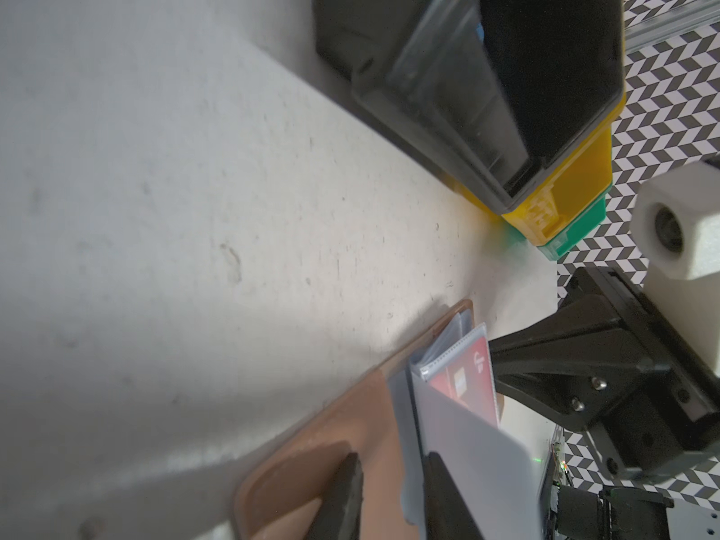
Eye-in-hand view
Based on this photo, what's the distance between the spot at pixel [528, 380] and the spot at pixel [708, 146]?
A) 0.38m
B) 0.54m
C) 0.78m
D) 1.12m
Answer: C
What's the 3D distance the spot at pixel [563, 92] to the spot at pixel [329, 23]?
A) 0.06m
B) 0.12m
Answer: B
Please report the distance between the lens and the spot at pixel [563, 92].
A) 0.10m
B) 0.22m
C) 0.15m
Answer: C
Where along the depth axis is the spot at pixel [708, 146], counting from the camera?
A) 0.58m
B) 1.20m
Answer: A
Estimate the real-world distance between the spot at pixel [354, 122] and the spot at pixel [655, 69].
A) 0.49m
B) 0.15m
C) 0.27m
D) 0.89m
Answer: D
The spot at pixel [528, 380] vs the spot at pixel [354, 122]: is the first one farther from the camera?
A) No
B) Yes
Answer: B
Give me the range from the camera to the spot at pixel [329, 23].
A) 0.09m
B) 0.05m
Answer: A
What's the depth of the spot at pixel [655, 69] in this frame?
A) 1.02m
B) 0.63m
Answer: B
